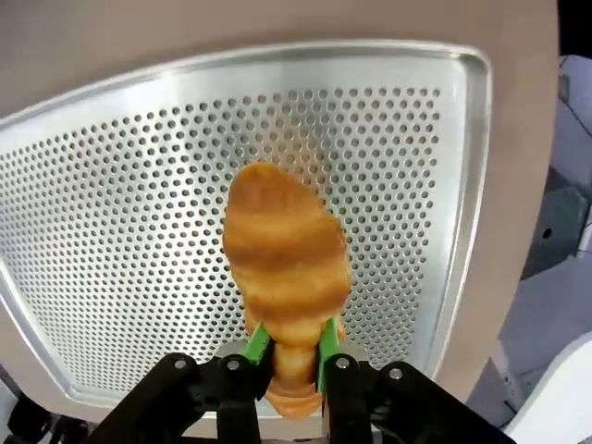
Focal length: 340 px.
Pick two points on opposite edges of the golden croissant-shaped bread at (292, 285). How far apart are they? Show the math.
True span: about 4.0 cm
Edge pixels: (243, 300), (348, 270)
Apparent span = sqrt((348 - 243)^2 + (300 - 270)^2) = 109 px
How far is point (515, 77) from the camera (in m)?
0.16
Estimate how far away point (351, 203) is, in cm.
20.0
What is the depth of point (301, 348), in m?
0.12
